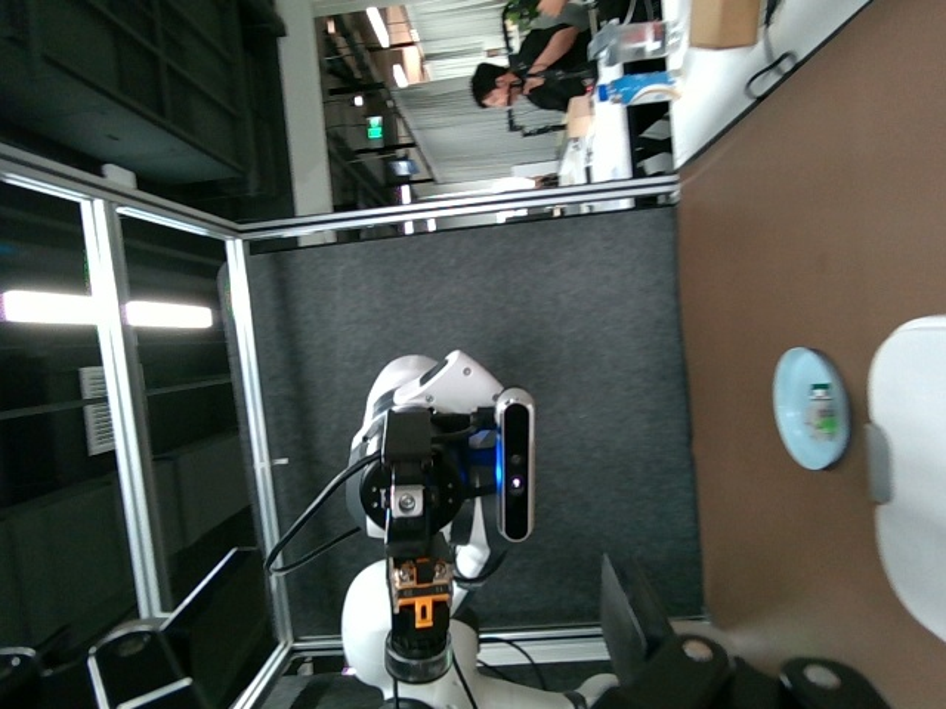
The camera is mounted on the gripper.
Based on this wrist cam shot, is the box near x=914, y=488 left of where the TCP is now? True or false?
false
how far forward must the claw go to be level with the box near x=914, y=488
25.3 cm
